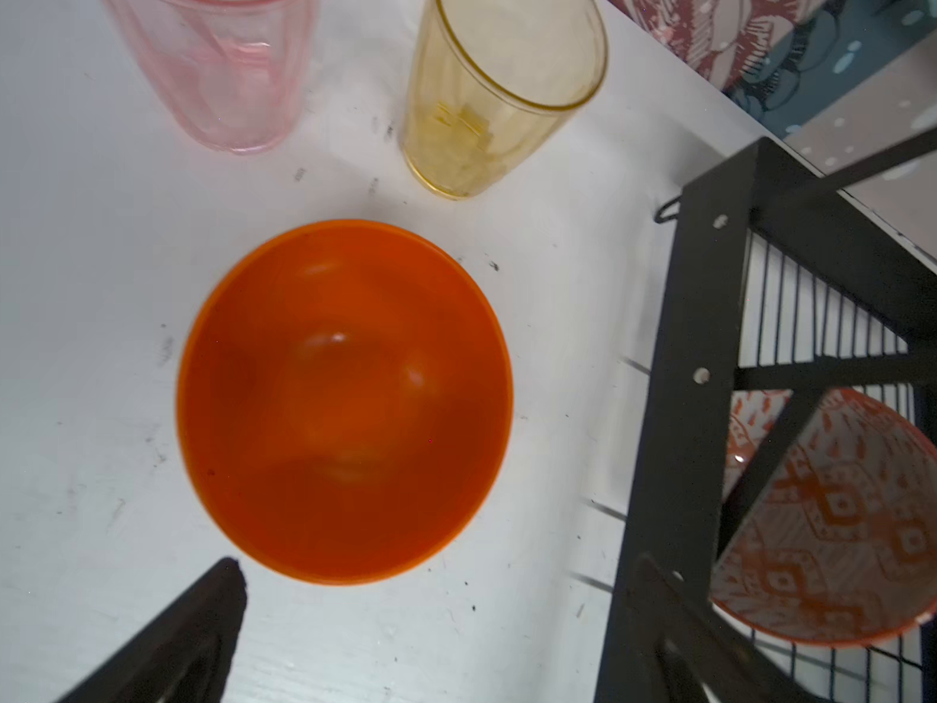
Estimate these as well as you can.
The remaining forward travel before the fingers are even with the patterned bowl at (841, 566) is 6.6 cm.
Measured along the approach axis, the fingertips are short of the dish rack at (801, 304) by 22.3 cm.
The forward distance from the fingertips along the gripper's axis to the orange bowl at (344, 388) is 9.0 cm.
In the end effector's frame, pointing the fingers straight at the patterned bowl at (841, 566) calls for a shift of 20.2 cm to the right and 9.1 cm down.
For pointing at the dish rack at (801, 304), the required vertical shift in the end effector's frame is down.
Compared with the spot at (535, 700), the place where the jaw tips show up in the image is higher.
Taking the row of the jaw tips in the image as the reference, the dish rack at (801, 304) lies above it.
